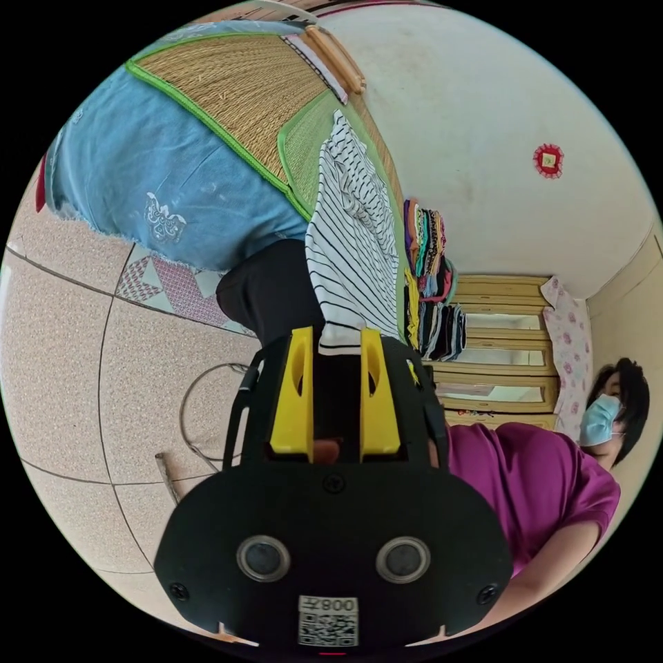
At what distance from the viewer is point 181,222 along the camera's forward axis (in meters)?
0.317

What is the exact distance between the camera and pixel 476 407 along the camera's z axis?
2221mm

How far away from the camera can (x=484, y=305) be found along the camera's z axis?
2.426 metres

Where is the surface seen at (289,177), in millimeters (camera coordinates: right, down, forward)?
(-87, -319, 304)

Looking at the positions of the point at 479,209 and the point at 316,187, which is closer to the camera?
the point at 316,187

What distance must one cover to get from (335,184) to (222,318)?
931 millimetres

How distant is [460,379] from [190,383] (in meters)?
3.190

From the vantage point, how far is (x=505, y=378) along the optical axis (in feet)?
6.988

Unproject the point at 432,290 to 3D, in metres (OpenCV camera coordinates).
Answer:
(1.311, -0.618, 2.313)

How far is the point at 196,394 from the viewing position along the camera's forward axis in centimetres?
89.0

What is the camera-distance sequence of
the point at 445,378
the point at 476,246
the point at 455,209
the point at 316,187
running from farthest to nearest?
the point at 445,378 > the point at 476,246 > the point at 455,209 > the point at 316,187

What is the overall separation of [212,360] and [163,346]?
29.9 cm

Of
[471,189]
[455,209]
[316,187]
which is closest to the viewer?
[316,187]

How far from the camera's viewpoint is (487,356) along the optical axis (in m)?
2.360

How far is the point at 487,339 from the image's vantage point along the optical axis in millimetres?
2372

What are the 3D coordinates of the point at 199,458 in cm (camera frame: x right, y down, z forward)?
(-82.2, 74.5, 87.0)

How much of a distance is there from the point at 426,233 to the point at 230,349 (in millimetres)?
1880

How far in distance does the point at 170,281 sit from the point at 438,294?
2.715 metres

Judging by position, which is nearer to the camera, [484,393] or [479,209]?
[479,209]

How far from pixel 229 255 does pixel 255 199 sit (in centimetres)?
22.7

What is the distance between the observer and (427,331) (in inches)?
84.71

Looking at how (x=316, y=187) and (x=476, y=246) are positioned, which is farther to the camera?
(x=476, y=246)

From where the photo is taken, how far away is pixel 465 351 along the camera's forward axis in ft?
8.408
